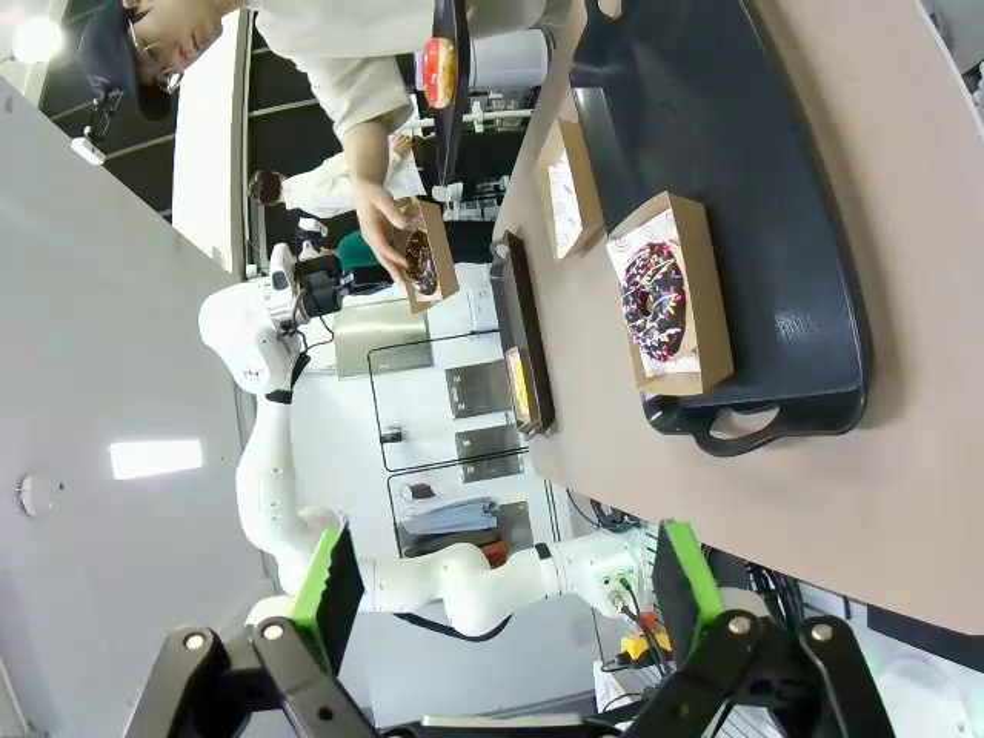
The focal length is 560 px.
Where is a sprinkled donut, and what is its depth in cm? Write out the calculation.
Location: (654, 299)
Endpoints: (654, 243), (654, 359)
Size in the image = 359 - 243 = 116 px
Physical size ≈ 9.0 cm
Distance from the camera = focal length · physical size / size in the image = 560 · 9.0 / 116 = 43.4 cm
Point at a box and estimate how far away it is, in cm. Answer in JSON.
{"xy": [701, 362], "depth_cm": 36.2}
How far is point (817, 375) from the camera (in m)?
0.288
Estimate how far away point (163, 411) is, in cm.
277.7
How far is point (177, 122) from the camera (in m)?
3.911
